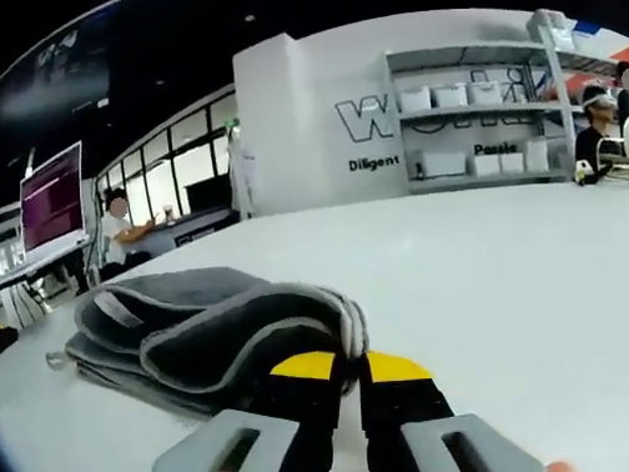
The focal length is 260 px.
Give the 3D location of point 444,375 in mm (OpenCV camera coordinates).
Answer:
(81, 91, 138)

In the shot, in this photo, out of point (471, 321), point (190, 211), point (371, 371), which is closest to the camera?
point (371, 371)

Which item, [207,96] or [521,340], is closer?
[521,340]

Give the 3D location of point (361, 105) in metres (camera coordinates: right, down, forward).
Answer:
(0.452, -1.337, 2.439)

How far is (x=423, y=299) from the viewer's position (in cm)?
23.9

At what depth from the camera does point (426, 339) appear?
0.590 feet

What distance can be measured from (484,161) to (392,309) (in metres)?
2.23

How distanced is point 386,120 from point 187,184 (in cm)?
335.5

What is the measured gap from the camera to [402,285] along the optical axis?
0.28 m

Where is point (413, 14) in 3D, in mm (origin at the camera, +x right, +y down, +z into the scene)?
(966, -2368, 1915)

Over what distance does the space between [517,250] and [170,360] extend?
39.0 cm

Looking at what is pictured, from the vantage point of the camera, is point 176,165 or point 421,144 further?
point 176,165

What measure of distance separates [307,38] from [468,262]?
3.14 m

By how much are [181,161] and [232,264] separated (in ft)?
14.23

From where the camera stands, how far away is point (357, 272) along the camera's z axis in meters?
0.34

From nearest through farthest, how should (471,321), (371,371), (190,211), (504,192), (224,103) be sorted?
(371,371) < (471,321) < (504,192) < (224,103) < (190,211)

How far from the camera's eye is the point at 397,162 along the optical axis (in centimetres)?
247.6

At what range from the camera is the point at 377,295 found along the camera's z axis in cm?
27.1

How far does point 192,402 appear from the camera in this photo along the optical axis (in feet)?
0.46

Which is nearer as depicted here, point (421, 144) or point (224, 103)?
point (421, 144)

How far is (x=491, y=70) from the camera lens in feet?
6.03

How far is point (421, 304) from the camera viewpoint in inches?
9.11

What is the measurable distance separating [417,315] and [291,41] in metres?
3.12
